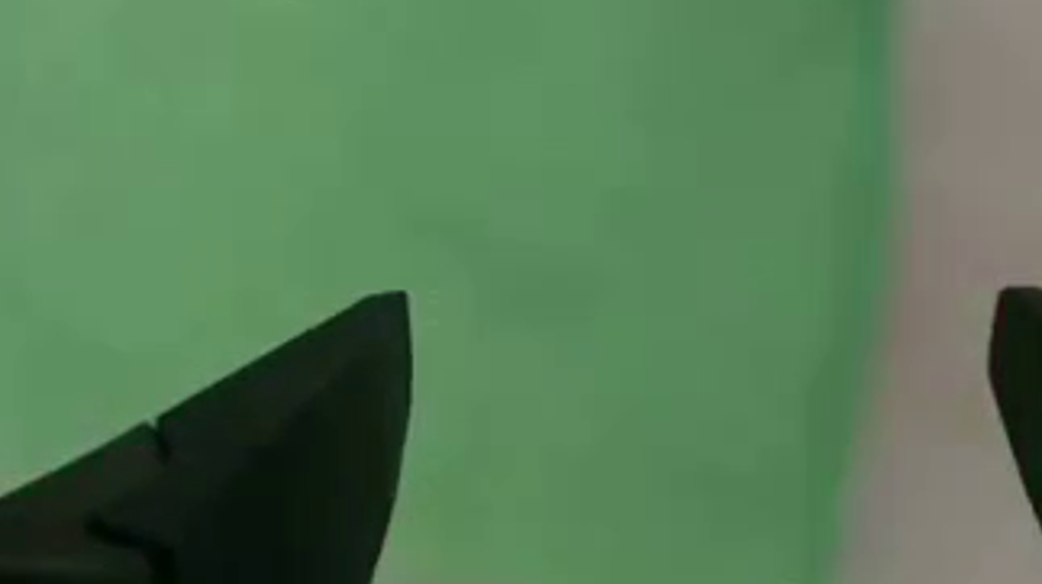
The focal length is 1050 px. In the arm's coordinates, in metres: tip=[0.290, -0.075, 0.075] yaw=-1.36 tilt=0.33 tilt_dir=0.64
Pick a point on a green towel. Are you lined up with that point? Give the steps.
Green towel: at (117, 40)
Spot straight below the gripper: (719, 224)
Gap right in the picture ≈ -0.117 m
Gap up in the picture ≈ 0.034 m
Picture right, in the arm's axes = (cos(yaw), sin(yaw)) = (cos(-1.36), sin(-1.36)) = (0.209, -0.978)
Picture up, in the arm's axes = (-sin(yaw), cos(yaw)) = (0.978, 0.209)
Move = gap right × picture right + gap up × picture up = -0.117 × (0.209, -0.978) + 0.034 × (0.978, 0.209) = (0.009, 0.122) m
Goal = tip + move = (0.290, -0.075) + (0.009, 0.122) = (0.299, 0.047) m
Length of the move = √(0.009² + 0.122²) = 0.122 m
Lined up (within 0.02 m)? 0.122 ≥ 0.02, so no
